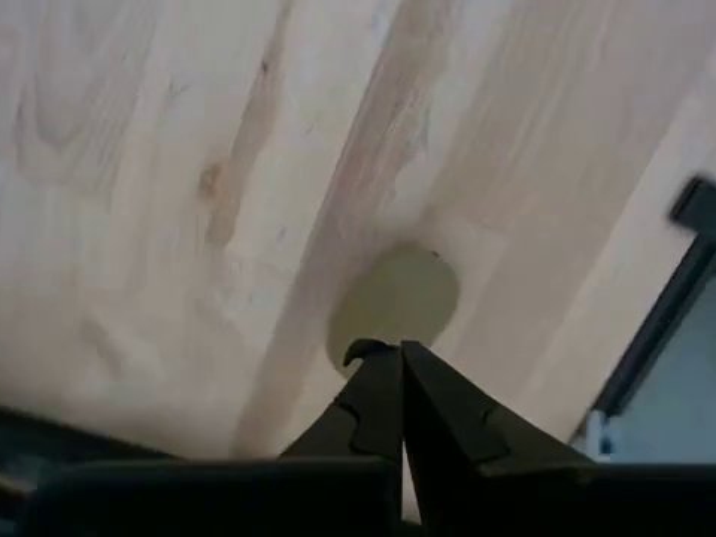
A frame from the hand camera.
<question>Is it the case that point (129,430) is closer to the camera than point (126,143)?</question>
<answer>no</answer>
<question>Need depth of point (667,121) from the camera.</question>
<answer>about 22.9 cm</answer>
<question>What's the distance to point (148,430) from the camera position?</question>
<answer>about 26.8 cm</answer>
<question>Camera distance of point (534,120)?</question>
<answer>about 22.6 cm</answer>
